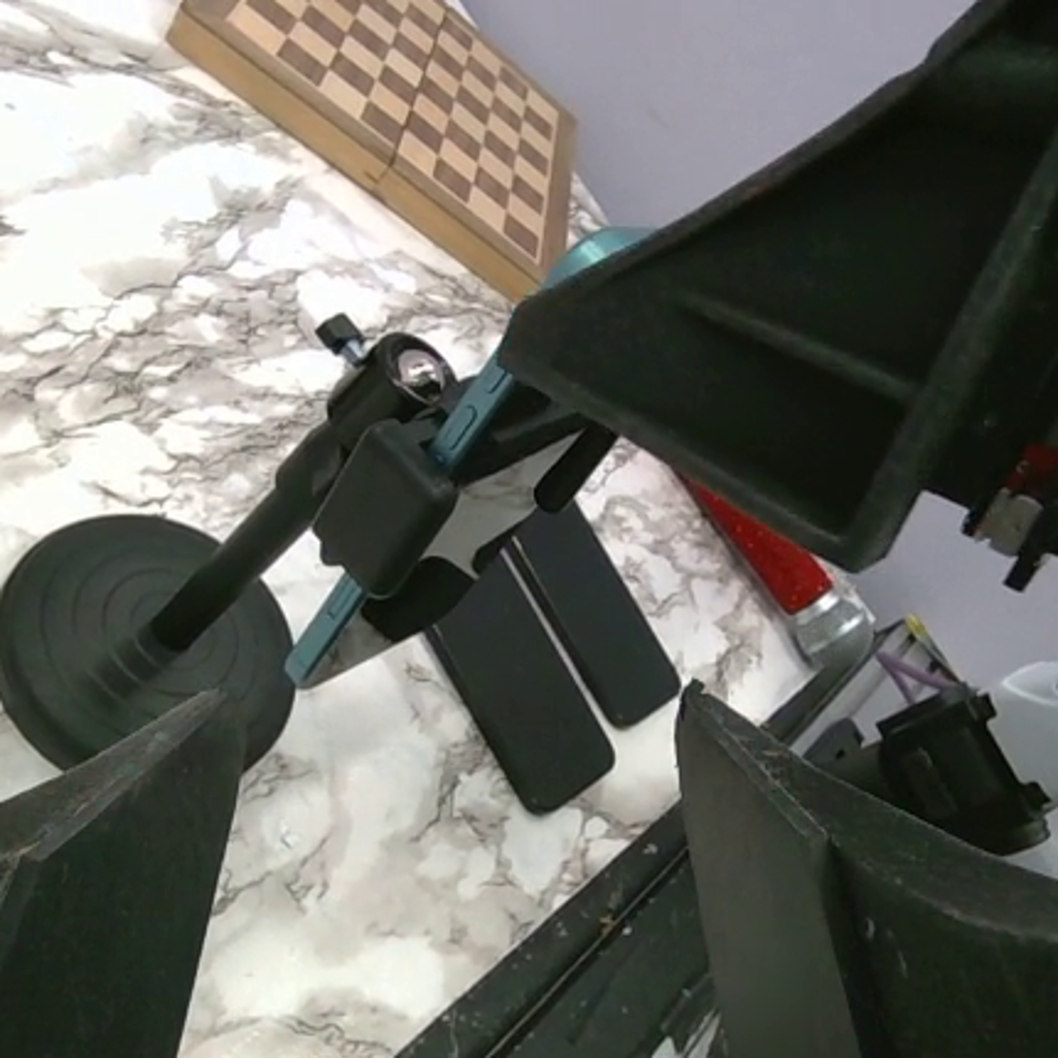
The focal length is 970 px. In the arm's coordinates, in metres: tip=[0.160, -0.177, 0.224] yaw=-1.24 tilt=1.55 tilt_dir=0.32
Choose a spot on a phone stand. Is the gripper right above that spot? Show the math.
Phone stand: at (111, 638)
Spot straight below the gripper: (31, 1014)
Gap right in the image ≈ -0.014 m (measured in the arm's xy plane; from this camera angle, the point appears right of the landing spot)
Gap up in the image ≈ 0.118 m
Image right, in the arm's axes = (cos(yaw), sin(yaw)) = (cos(-1.24), sin(-1.24)) = (0.325, -0.946)
Image up, in the arm's axes = (-sin(yaw), cos(yaw)) = (0.946, 0.325)
Move = gap right · image right + gap up · image up = -0.014 · (0.325, -0.946) + 0.118 · (0.946, 0.325) = (0.107, 0.052) m
New position = tip + move = (0.160, -0.177) + (0.107, 0.052) = (0.267, -0.125) m
Length of the move = √(0.107² + 0.052²) = 0.119 m
Lined up (within 0.02 m)? 0.119 ≥ 0.02, so no
